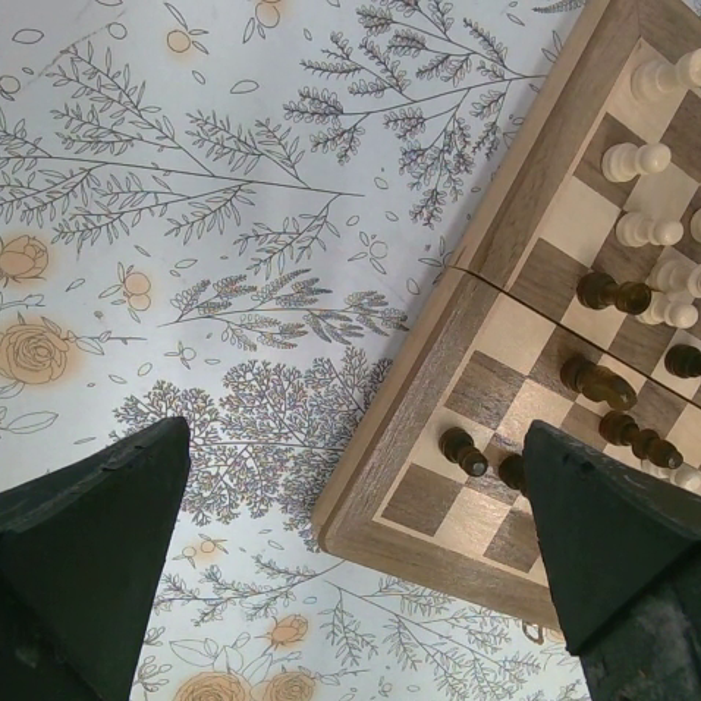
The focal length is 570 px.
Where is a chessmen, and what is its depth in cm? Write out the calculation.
Location: (584, 377)
Edges: (591, 400), (606, 368)
Apparent size = sqrt((606 - 591)^2 + (400 - 368)^2) = 35 px
Actual size: about 1.5 cm
Depth = focal length * actual size / apparent size = 570 * 1.5 / 35 = 24.4 cm
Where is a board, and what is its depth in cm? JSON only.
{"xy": [486, 348], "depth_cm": 25.8}
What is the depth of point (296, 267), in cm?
25.6
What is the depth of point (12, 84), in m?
0.214
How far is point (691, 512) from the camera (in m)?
0.085
